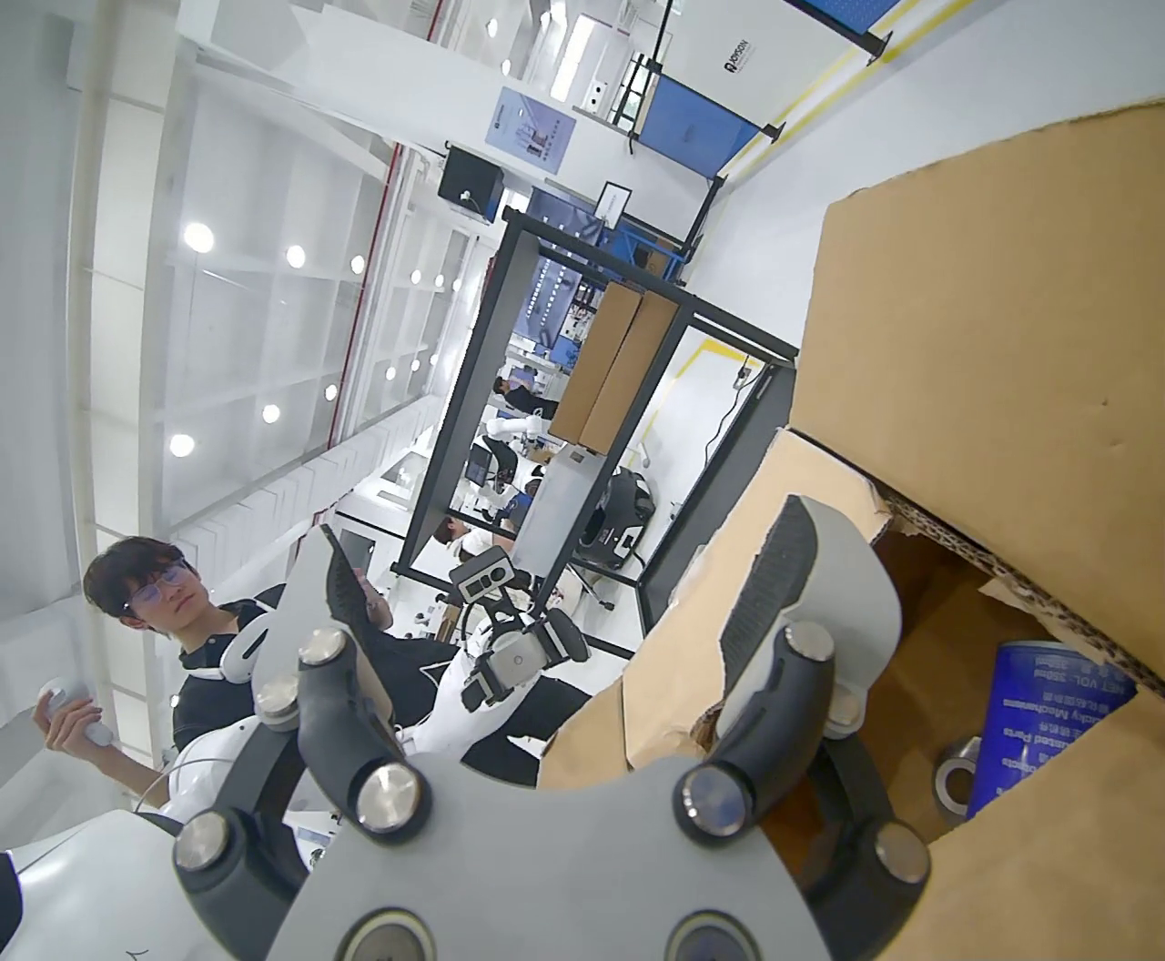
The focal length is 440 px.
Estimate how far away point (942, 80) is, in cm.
137.6
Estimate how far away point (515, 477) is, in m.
2.339
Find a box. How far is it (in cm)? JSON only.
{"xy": [621, 301], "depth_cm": 77.4}
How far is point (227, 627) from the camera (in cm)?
94.9
